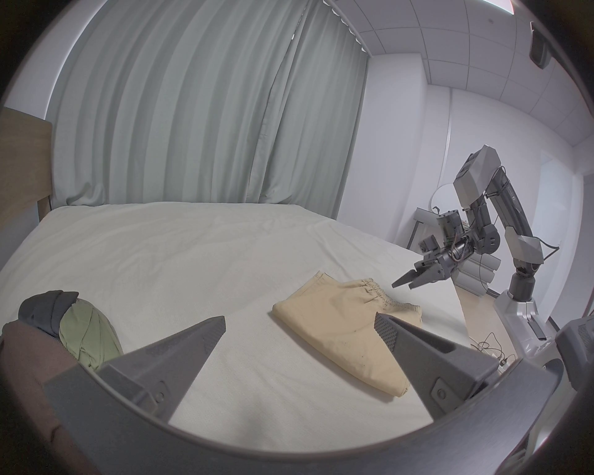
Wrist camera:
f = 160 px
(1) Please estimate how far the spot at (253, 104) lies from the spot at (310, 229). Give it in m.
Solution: 1.02
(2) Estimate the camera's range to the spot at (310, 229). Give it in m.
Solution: 0.89
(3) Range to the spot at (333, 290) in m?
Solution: 0.36
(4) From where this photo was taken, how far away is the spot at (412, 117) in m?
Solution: 1.41
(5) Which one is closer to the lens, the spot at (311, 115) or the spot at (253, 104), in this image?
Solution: spot at (253, 104)
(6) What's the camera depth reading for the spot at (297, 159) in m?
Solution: 1.43
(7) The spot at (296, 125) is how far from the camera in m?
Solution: 1.25
